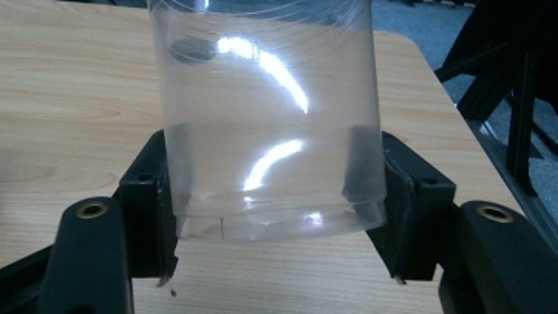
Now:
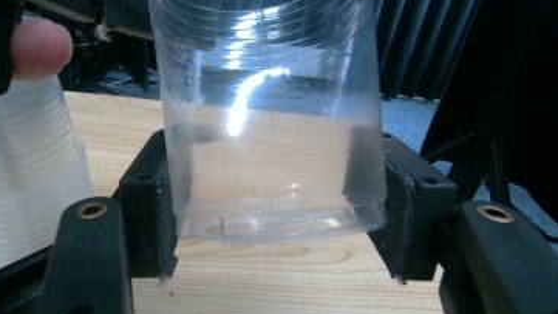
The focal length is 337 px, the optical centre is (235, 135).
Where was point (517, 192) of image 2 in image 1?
[540, 108]
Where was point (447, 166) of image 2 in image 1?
[469, 80]
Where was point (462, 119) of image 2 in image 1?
[497, 28]
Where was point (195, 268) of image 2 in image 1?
hidden
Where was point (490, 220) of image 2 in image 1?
on the gripper
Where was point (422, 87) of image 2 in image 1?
out of view
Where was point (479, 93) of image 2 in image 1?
out of view
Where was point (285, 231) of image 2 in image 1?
moved
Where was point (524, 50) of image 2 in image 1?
out of view
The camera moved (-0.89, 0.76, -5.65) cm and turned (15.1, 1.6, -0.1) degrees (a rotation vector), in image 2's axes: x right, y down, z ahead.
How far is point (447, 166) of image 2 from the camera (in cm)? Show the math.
In image 1: (469, 80)
Lens distortion: small
Without the rotation = (469, 80) rotated by (-15.1, -1.6, 0.1) degrees = (454, 170)
Shift in x = 454 − 447 = 7 px, too small to triangulate
Depth ≈ 135.0 cm
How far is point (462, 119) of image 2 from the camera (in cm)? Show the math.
In image 1: (497, 28)
Lens distortion: small
Without the rotation = (497, 28) rotated by (-15.1, -1.6, 0.1) degrees = (471, 122)
Shift in x = 471 − 462 = 9 px, too small to triangulate
Depth ≈ 120.1 cm
